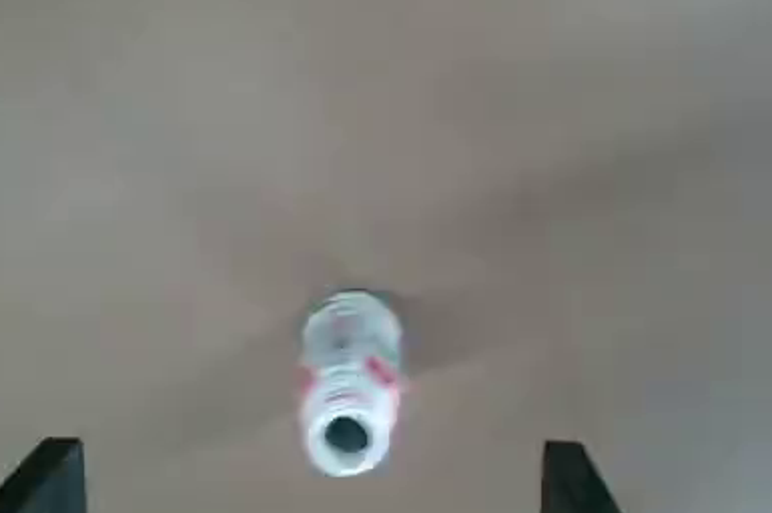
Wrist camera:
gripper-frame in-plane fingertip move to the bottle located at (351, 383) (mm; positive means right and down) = -1, 85
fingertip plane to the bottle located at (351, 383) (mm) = 265
